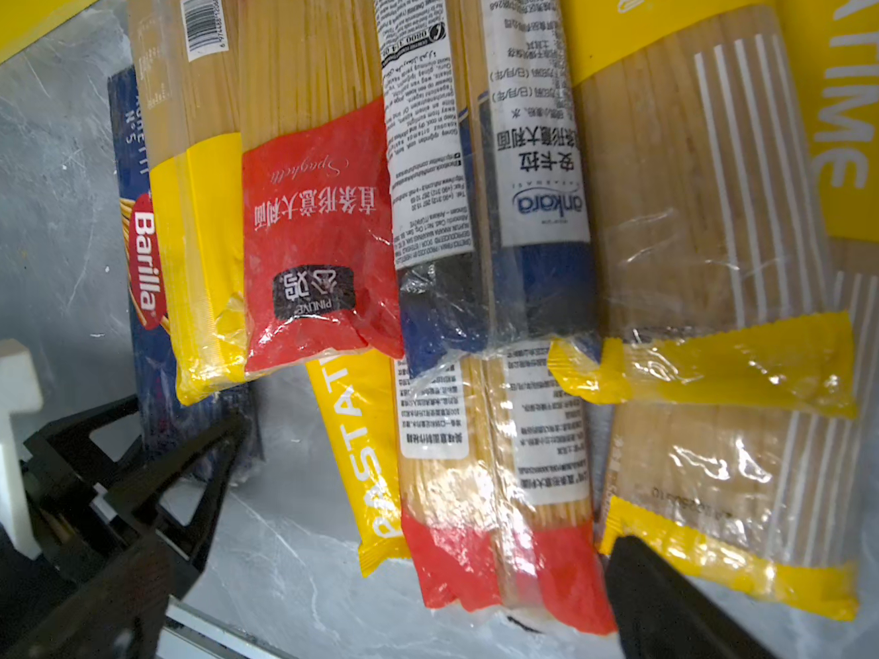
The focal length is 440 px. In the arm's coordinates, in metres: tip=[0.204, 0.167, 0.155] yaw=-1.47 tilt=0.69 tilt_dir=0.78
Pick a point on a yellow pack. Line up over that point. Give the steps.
Yellow pack: at (354, 391)
Going straight down, the gripper lands at: (498, 441)
Gap right in the image ~ -0.075 m
Gap up in the image ~ 0.016 m
Image right, in the arm's axes = (cos(yaw), sin(yaw)) = (cos(-1.47), sin(-1.47)) = (0.101, -0.995)
Image up, in the arm's axes = (-sin(yaw), cos(yaw)) = (0.995, 0.101)
Move = gap right * image right + gap up * image up = -0.075 * (0.101, -0.995) + 0.016 * (0.995, 0.101) = (0.008, 0.076) m
New position = tip + move = (0.204, 0.167) + (0.008, 0.076) = (0.212, 0.243) m
Length of the move = sqrt(0.008**2 + 0.076**2) = 0.076 m
Lined up before the move (within 0.02 m)? 0.076 >= 0.02, so no
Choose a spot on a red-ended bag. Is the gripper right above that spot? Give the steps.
Red-ended bag: at (314, 176)
Going straight down, the gripper lands at: (498, 441)
Gap right in the image ~ -0.077 m
Gap up in the image ~ 0.112 m
Image right, in the arm's axes = (cos(yaw), sin(yaw)) = (cos(-1.47), sin(-1.47)) = (0.101, -0.995)
Image up, in the arm's axes = (-sin(yaw), cos(yaw)) = (0.995, 0.101)
Move = gap right * image right + gap up * image up = -0.077 * (0.101, -0.995) + 0.112 * (0.995, 0.101) = (0.104, 0.088) m
New position = tip + move = (0.204, 0.167) + (0.104, 0.088) = (0.308, 0.255) m
Length of the move = sqrt(0.104**2 + 0.088**2) = 0.136 m
Lined up (within 0.02 m)? 0.136 >= 0.02, so no
